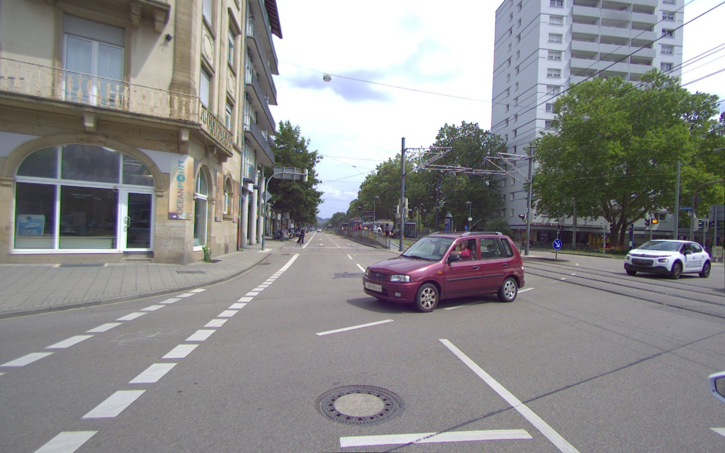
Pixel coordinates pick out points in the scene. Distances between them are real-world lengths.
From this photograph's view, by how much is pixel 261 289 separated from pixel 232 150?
521 inches

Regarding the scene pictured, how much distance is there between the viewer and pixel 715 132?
128 ft

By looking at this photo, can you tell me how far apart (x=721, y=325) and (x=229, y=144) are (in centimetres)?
1762

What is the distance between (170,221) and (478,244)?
412 inches

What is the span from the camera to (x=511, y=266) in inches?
328

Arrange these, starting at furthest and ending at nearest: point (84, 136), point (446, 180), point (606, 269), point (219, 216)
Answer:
point (446, 180), point (219, 216), point (606, 269), point (84, 136)

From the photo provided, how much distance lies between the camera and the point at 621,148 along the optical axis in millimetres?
42295

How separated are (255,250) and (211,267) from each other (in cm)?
844

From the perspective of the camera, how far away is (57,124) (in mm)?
11348

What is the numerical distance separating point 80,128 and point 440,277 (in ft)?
39.0

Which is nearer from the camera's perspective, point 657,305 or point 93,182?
point 657,305

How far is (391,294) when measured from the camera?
28.2ft

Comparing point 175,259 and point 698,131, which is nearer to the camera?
point 175,259

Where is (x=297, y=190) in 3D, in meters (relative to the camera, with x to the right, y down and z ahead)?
(-7.85, -4.32, 42.87)

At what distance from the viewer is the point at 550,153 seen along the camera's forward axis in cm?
5024

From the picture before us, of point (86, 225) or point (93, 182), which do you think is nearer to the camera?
point (93, 182)

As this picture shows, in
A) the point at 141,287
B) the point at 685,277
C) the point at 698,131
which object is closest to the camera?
the point at 141,287

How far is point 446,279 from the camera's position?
24.6 feet

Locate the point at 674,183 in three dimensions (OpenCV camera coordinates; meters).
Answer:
(29.65, -4.23, 35.70)

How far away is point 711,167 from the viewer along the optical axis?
128ft

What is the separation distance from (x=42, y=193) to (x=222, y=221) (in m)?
7.09

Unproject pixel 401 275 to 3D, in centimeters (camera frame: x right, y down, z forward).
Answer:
(73, 90, 750)

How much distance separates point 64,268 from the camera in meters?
10.3
